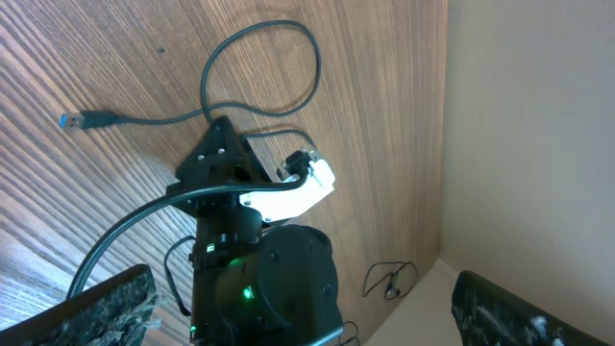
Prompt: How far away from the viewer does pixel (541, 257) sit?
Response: 70.0 cm.

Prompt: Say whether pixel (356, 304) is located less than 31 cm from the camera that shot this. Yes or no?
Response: No.

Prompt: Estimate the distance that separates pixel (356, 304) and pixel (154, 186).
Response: 61.2 cm.

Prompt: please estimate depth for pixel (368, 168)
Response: 55.3 cm.

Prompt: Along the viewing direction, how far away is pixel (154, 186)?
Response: 31.7 cm.

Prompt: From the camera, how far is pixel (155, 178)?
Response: 31.3 cm.

